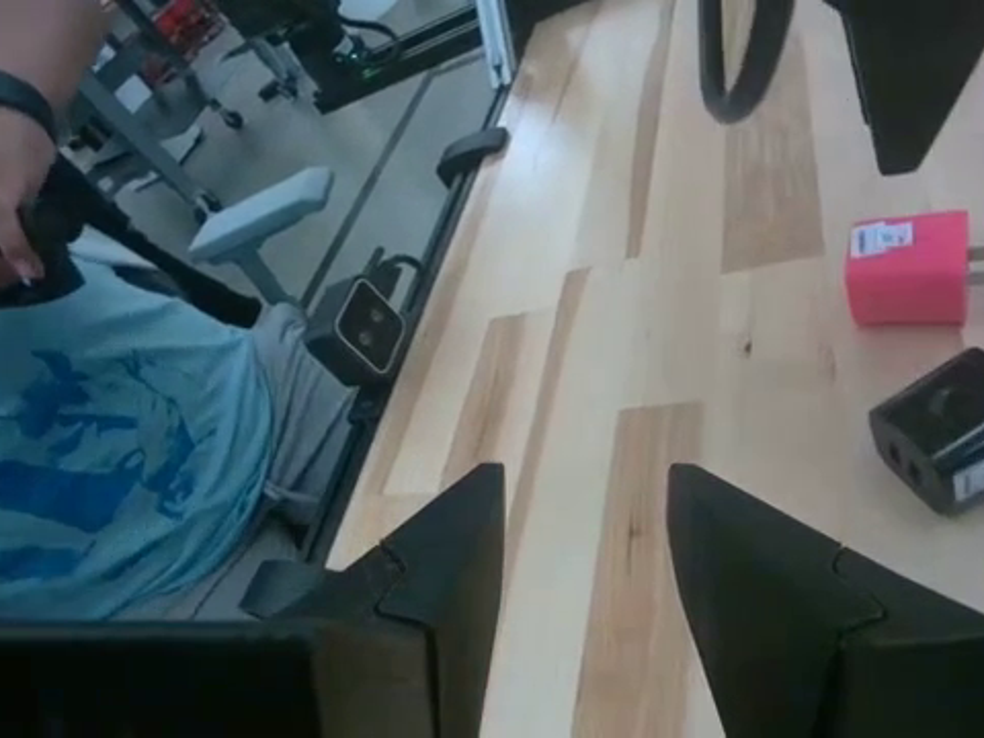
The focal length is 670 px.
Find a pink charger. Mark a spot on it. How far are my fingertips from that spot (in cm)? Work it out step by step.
Where the fingertips would meet: at (590, 488), depth ≈ 10.9 cm
Pink charger: at (913, 277), depth ≈ 23.7 cm
Forward = object depth − fingertip depth = 23.7 − 10.9 = 12.8 cm
Right of the fingertips ≈ 12.8 cm
Down from the fingertips ≈ -5.3 cm
Straight-line distance = √(forward² + right² + down²) = √(12.8² + 12.8² + (-5.3)²) = 18.9 cm
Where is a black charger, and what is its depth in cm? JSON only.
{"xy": [966, 429], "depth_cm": 19.1}
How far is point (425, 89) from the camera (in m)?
0.68
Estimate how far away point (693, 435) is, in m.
0.27
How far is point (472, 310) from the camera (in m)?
0.40
